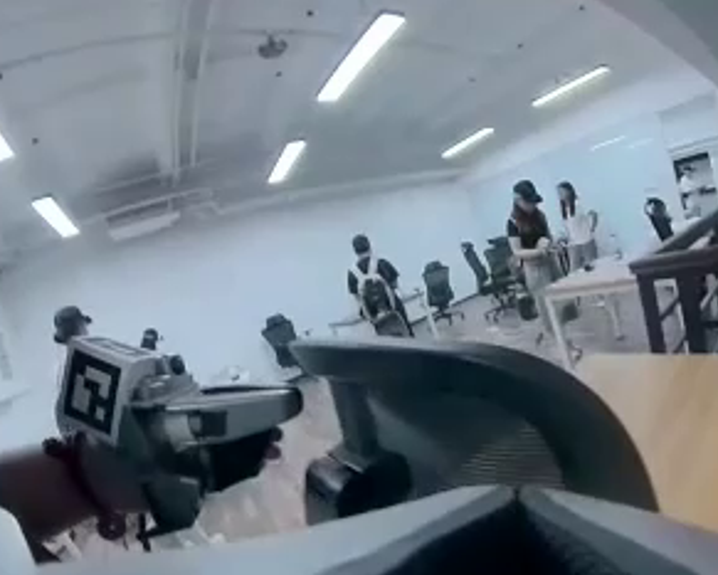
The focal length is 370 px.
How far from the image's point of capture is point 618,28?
3.647 meters

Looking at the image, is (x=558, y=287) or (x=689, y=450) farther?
(x=558, y=287)

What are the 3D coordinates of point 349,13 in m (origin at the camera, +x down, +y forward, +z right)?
(-2.648, 3.378, -0.289)

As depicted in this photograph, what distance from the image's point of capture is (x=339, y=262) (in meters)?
6.714

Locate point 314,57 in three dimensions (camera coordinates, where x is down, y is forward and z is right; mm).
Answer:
(-2493, 4006, -636)

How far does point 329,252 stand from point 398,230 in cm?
130.4

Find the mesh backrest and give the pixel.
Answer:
[470, 418]

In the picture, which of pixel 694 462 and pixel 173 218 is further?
pixel 173 218

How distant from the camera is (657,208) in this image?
2358mm

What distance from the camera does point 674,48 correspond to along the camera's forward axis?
163.4 cm

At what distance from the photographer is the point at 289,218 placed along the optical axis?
650.3 cm

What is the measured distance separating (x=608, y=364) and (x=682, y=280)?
375 millimetres

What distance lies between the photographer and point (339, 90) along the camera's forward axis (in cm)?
320.2

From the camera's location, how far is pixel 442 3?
11.019ft

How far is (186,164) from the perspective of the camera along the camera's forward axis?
17.247 feet

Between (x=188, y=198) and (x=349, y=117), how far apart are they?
2.602 metres

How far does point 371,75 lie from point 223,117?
190.0 centimetres
